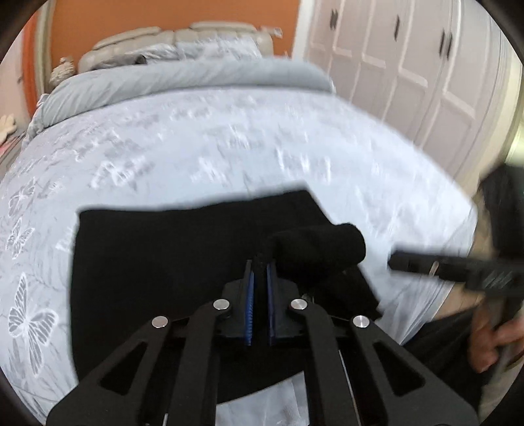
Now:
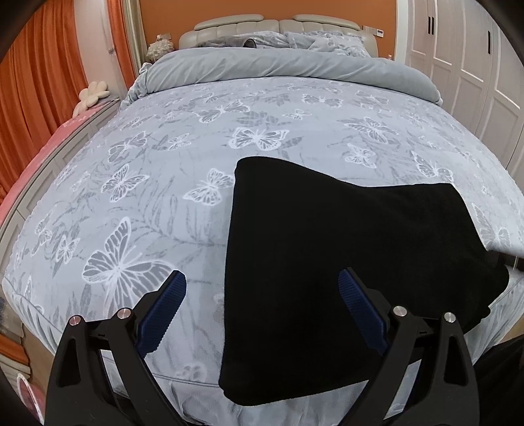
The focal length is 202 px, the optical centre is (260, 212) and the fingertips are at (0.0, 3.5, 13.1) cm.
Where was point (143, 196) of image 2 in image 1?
[32, 250]
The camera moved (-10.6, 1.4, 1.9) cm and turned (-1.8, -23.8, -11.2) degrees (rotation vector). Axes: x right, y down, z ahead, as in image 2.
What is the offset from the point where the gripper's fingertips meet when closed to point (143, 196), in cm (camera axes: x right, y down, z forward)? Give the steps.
Match in image 1: (32, 250)
Lens distortion: too large to triangulate
Depth by eye ≈ 28.3 cm
Right of the camera ≈ -18.7 cm
Down from the camera ≈ -2.6 cm
From the fingertips = (right, down, depth) - fingertips = (-18.7, -2.6, 28.3) - (0.0, 3.5, 13.1) = (-18.7, -6.1, 15.2) cm
Between the fingers? no
